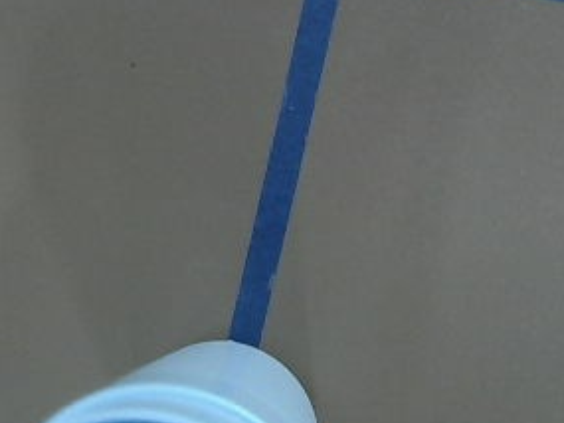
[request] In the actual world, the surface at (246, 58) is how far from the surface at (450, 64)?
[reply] 59 mm
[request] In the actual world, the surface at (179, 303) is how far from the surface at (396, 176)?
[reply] 76 mm
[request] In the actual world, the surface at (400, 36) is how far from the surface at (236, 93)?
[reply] 51 mm
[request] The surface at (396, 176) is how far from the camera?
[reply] 268 mm
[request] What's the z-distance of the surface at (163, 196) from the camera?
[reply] 275 mm
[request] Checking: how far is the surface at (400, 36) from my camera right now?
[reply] 264 mm
